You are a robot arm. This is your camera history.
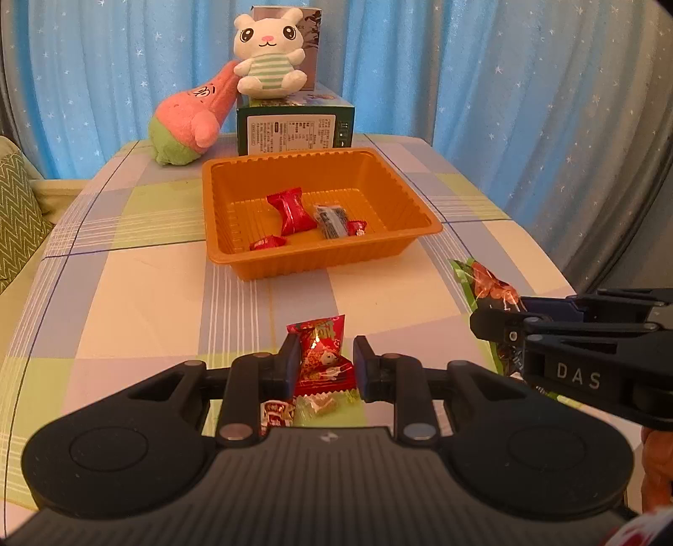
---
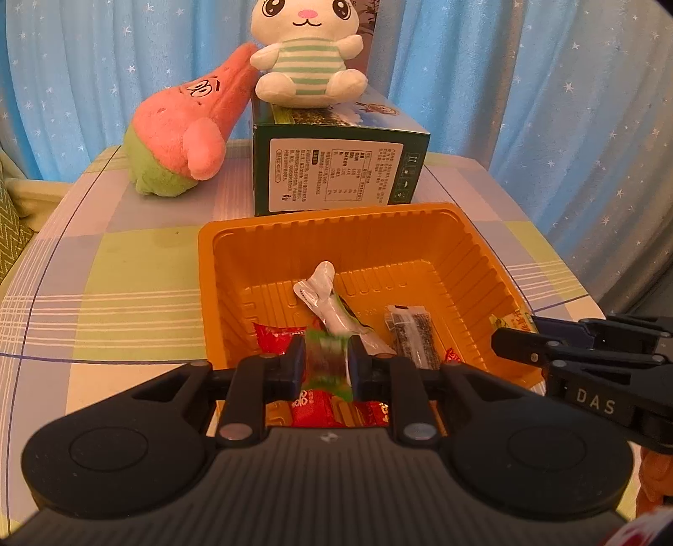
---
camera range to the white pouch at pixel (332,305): 271 mm
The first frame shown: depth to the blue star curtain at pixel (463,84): 732 mm
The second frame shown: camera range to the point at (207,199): 393 mm
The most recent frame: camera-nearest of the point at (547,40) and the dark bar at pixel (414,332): the dark bar at pixel (414,332)
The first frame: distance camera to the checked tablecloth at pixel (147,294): 320 mm
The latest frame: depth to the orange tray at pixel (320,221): 284 mm
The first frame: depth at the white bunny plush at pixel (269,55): 435 mm
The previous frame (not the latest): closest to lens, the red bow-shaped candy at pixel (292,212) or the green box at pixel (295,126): the red bow-shaped candy
